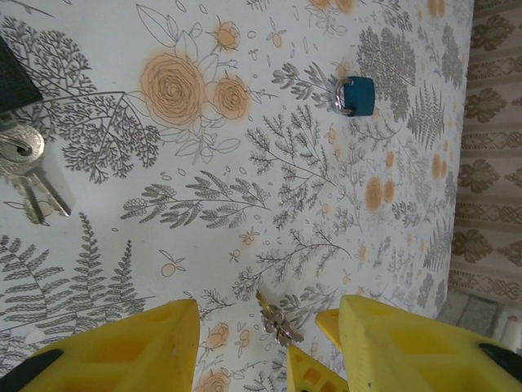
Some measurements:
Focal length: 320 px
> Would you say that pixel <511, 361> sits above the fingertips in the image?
No.
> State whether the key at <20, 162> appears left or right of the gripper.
That's left.
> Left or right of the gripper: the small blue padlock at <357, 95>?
My answer: right.
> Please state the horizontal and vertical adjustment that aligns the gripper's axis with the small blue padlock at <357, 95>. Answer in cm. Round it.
It's 9 centimeters right and 3 centimeters up.
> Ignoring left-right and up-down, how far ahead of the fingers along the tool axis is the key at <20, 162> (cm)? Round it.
5 centimeters forward.
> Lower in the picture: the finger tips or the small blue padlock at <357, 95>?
In the picture, the finger tips appear lower than the small blue padlock at <357, 95>.
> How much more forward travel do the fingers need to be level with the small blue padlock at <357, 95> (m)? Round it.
Something like 0.24 meters.
